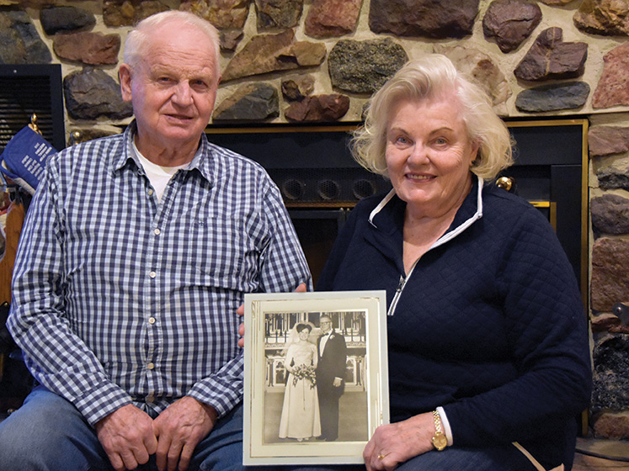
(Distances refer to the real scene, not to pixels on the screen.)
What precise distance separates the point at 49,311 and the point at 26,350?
10 cm

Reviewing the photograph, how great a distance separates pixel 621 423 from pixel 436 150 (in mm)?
1365

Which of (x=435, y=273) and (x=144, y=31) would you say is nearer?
(x=435, y=273)

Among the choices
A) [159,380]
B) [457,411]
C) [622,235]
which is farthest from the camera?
[622,235]

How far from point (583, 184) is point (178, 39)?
137 centimetres

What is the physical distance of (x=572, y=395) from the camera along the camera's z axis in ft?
3.96

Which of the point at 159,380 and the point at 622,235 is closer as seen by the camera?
the point at 159,380

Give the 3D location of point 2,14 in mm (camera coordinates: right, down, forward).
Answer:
(-1106, -782, 2369)

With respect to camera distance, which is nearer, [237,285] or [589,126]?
[237,285]

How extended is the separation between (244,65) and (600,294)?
55.3 inches

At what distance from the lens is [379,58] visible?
2.26 metres

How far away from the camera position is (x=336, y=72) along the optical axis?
7.48 feet

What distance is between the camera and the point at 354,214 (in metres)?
1.60

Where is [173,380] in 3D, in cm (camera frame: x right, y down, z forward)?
(-31, 32, 150)

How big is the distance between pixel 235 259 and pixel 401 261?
1.30 feet

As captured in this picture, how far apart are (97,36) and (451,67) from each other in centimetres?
145

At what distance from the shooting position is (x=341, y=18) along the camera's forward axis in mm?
2266

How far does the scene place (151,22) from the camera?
1.64m

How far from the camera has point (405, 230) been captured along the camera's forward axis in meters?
1.50

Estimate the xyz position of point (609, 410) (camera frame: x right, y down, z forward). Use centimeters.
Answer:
(96, 57, 223)

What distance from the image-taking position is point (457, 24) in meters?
2.19

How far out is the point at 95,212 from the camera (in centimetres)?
154

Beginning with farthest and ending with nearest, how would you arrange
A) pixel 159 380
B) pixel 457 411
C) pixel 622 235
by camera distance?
pixel 622 235
pixel 159 380
pixel 457 411
